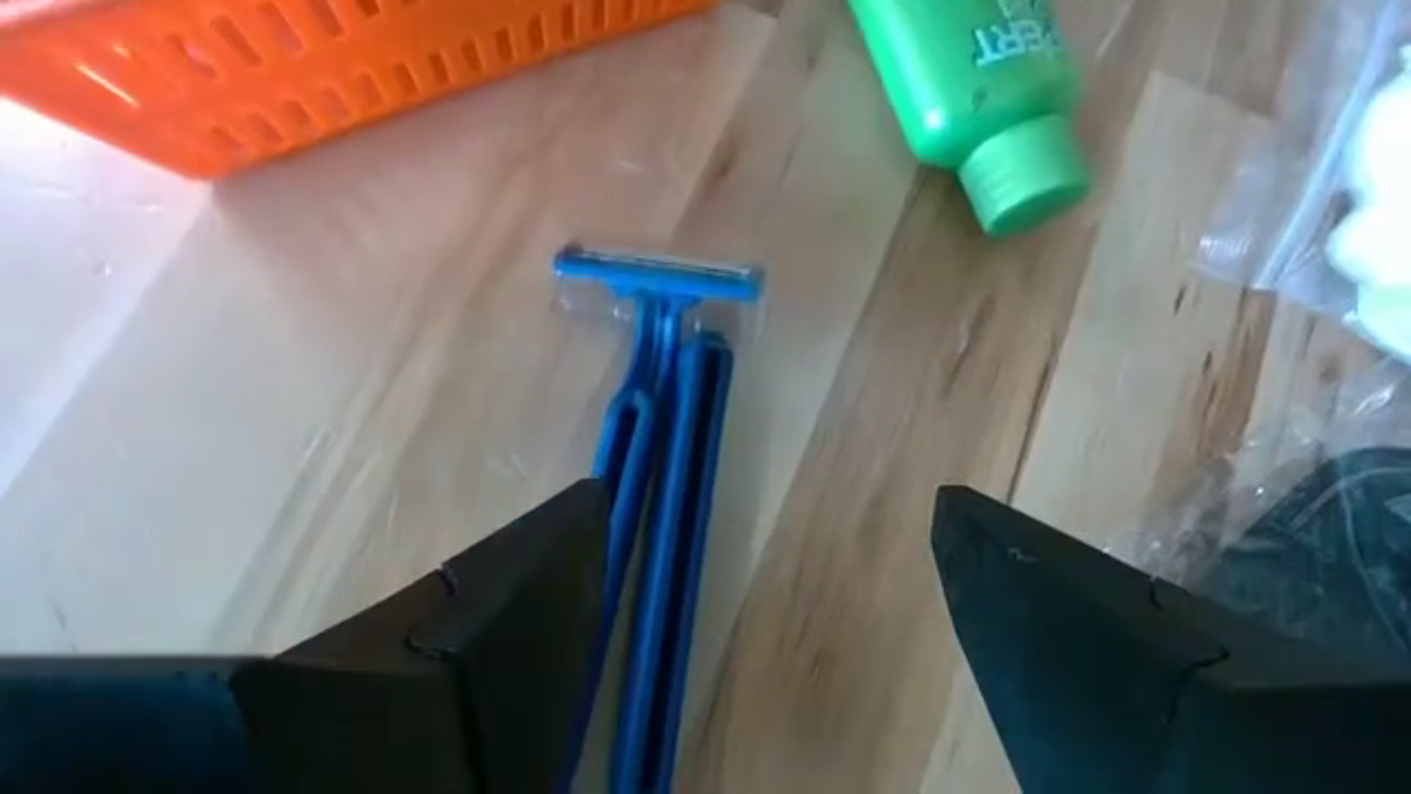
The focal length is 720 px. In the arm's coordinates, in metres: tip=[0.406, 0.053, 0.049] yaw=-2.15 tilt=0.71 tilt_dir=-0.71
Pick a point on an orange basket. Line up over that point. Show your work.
Orange basket: at (331, 80)
Going straight down, the gripper lands at: (746, 556)
Gap right in the image ≈ -0.081 m
Gap up in the image ≈ 0.082 m
Image right, in the arm's axes = (cos(yaw), sin(yaw)) = (cos(-2.15), sin(-2.15)) = (-0.547, -0.837)
Image up, in the arm's axes = (-sin(yaw), cos(yaw)) = (0.837, -0.547)
Move = gap right · image right + gap up · image up = -0.081 · (-0.547, -0.837) + 0.082 · (0.837, -0.547) = (0.113, 0.023) m
Target = tip + move = (0.406, 0.053) + (0.113, 0.023) = (0.519, 0.076) m
Distance to move = √(0.113² + 0.023²) = 0.115 m
Already lined up (within 0.02 m)? 0.115 ≥ 0.02, so no
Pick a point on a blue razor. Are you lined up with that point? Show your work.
Blue razor: at (658, 431)
Going straight down, the gripper lands at: (746, 556)
Gap right in the image ≈ -0.018 m
Gap up in the image ≈ 0.022 m
Image right, in the arm's axes = (cos(yaw), sin(yaw)) = (cos(-2.15), sin(-2.15)) = (-0.547, -0.837)
Image up, in the arm's axes = (-sin(yaw), cos(yaw)) = (0.837, -0.547)
Move = gap right · image right + gap up · image up = -0.018 · (-0.547, -0.837) + 0.022 · (0.837, -0.547) = (0.028, 0.003) m
Target = tip + move = (0.406, 0.053) + (0.028, 0.003) = (0.434, 0.056) m
Distance to move = √(0.028² + 0.003²) = 0.028 m
Lined up (within 0.02 m)? 0.028 ≥ 0.02, so no
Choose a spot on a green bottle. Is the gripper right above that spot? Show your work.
Green bottle: at (979, 89)
Going straight down, the gripper lands at: (746, 556)
Gap right in the image ≈ 0.043 m
Gap up in the image ≈ 0.087 m
Image right, in the arm's axes = (cos(yaw), sin(yaw)) = (cos(-2.15), sin(-2.15)) = (-0.547, -0.837)
Image up, in the arm's axes = (-sin(yaw), cos(yaw)) = (0.837, -0.547)
Move = gap right · image right + gap up · image up = 0.043 · (-0.547, -0.837) + 0.087 · (0.837, -0.547) = (0.049, -0.084) m
Target = tip + move = (0.406, 0.053) + (0.049, -0.084) = (0.455, -0.031) m
Distance to move = √(0.049² + (-0.084)²) = 0.097 m
Lined up (within 0.02 m)? 0.097 ≥ 0.02, so no
